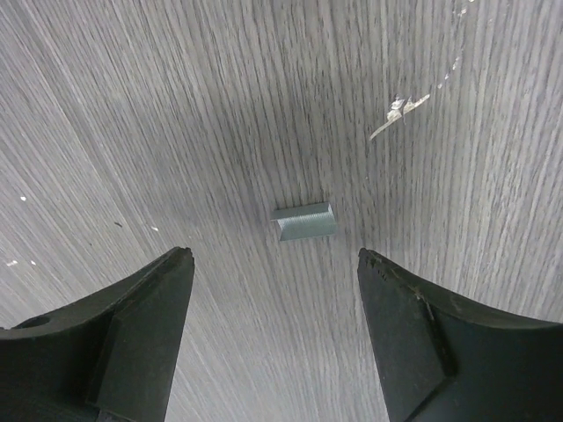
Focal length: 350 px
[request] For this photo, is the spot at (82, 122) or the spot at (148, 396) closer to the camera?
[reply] the spot at (148, 396)
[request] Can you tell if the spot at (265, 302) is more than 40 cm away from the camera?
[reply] nope
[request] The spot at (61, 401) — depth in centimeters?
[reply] 6.2 cm
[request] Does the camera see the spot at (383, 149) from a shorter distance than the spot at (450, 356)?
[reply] nope
